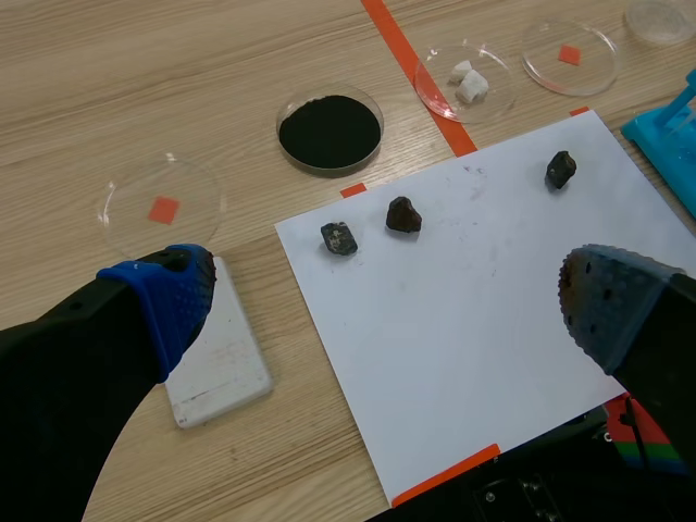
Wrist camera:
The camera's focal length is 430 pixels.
> Do you know how wide the dark rock located at (339, 239) is? [millimetres]
20 mm.
> Does a 50 mm opening suffice to grasp the white block located at (472, 89) across its width? True or false?
True.
> what depth is the white block located at (472, 89) at
[millimetres]
368 mm.
> From where this photo was taken, how far away is the white paper located at (455, 358)? [millimetres]
292 mm.
